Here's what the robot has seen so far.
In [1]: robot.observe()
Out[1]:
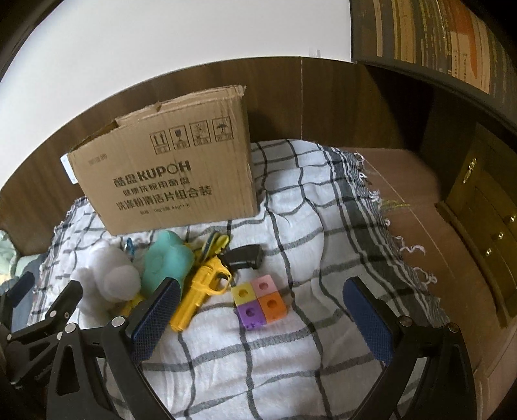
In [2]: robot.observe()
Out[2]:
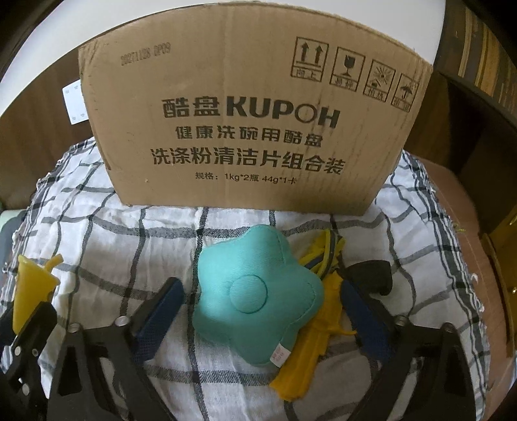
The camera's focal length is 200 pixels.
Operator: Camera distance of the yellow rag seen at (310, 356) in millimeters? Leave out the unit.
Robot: 93
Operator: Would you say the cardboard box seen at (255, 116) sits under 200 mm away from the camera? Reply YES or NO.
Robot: YES
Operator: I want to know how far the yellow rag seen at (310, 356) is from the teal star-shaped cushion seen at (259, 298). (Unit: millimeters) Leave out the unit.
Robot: 49
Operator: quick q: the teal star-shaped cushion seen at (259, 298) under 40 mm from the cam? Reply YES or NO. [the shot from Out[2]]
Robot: NO
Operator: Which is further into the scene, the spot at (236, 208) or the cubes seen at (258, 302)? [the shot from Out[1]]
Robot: spot at (236, 208)
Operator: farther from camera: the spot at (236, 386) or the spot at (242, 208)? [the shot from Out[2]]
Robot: spot at (242, 208)
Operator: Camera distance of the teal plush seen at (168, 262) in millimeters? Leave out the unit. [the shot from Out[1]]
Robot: 173
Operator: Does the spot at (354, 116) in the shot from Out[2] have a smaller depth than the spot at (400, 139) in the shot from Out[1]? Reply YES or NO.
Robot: YES
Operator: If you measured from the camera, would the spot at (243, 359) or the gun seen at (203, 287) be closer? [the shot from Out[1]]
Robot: spot at (243, 359)
